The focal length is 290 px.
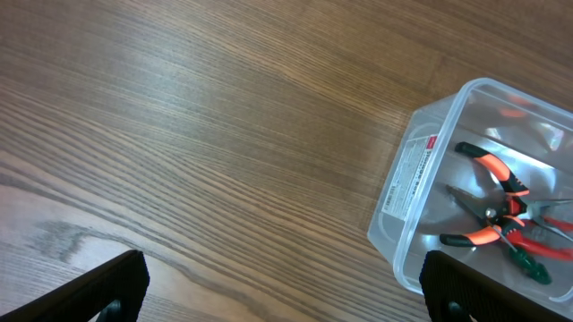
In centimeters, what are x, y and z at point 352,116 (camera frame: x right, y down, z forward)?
(7.3, -5.1, 32.4)

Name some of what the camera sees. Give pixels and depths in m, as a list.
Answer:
- container [414,174]: 0.253 m

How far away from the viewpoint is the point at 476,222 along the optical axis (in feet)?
1.116

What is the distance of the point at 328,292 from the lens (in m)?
0.329

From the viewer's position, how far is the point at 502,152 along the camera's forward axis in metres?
0.340

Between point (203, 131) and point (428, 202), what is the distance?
26.5cm

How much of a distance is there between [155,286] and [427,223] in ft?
1.025

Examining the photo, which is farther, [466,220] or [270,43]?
[466,220]

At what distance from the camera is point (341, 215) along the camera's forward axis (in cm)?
32.6

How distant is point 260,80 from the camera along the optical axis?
314 mm

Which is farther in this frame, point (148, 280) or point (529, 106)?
point (529, 106)

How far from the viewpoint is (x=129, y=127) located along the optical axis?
0.996 ft

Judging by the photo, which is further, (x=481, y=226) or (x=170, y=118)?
(x=481, y=226)

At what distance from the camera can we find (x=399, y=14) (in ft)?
1.065

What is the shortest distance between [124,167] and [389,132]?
0.953ft

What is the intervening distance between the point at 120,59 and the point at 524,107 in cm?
38.5

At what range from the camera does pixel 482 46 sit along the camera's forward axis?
0.334m

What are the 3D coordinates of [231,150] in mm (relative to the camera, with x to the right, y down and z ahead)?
(-59, -12, 314)
